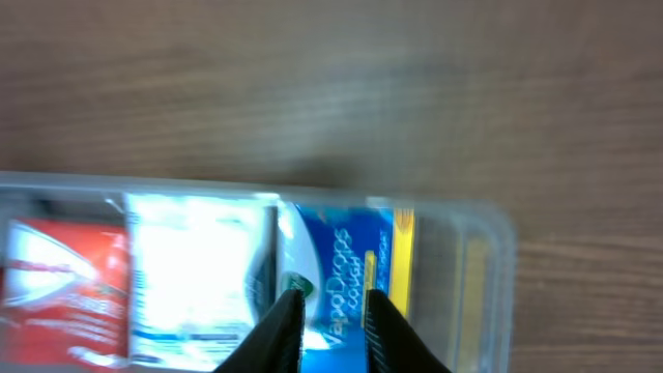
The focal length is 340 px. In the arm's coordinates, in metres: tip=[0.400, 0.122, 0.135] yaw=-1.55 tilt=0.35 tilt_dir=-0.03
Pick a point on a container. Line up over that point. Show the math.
Container: pixel (463, 262)
Where the gripper would land: (325, 231)
Error right in the picture ≈ 0.096 m
Error up in the picture ≈ -0.029 m
Picture right, in the arm's axes = (cos(yaw), sin(yaw)) = (cos(-1.55), sin(-1.55)) = (0.021, -1.000)
Picture up, in the arm's axes = (-sin(yaw), cos(yaw)) = (1.000, 0.021)
Move = error right × picture right + error up × picture up = 0.096 × (0.021, -1.000) + (-0.029) × (1.000, 0.021) = (-0.027, -0.097) m
New position = tip + move = (0.400, 0.122) + (-0.027, -0.097) = (0.373, 0.025) m
Length of the move = √((-0.027)² + (-0.097)²) = 0.101 m
Lined up already (within 0.02 m)? 0.101 ≥ 0.02, so no
